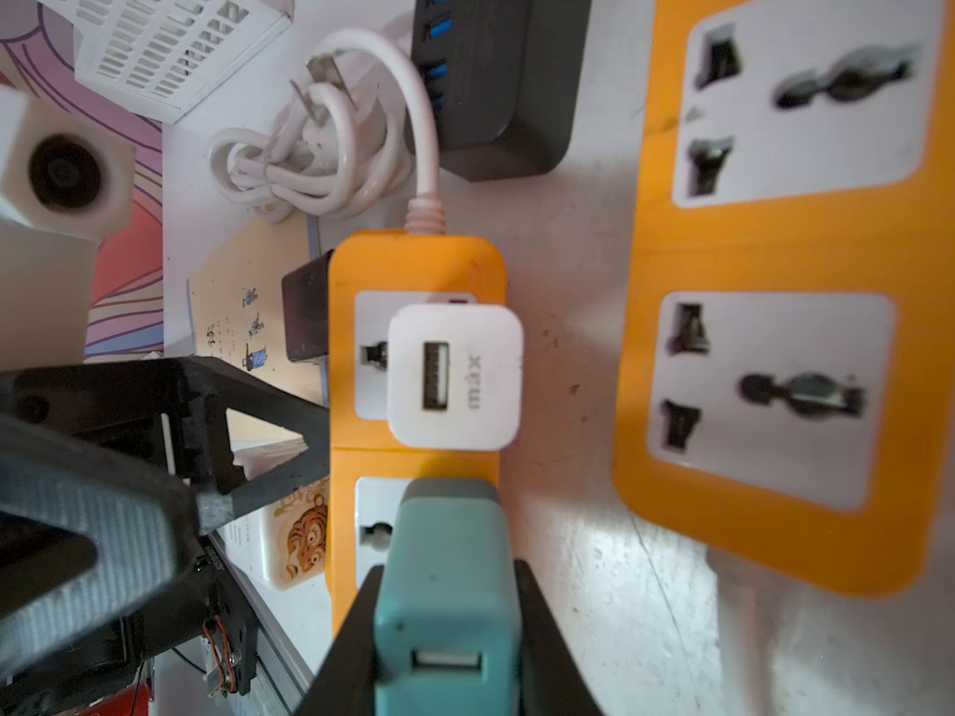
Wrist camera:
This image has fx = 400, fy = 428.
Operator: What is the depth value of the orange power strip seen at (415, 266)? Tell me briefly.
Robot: The depth is 4.5 inches.
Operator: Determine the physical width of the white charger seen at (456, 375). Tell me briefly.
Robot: It's about 1.3 inches across.
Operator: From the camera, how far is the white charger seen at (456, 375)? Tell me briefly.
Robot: About 3.8 inches from the camera.
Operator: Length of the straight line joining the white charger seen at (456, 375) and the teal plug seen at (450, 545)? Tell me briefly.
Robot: roughly 1.4 inches
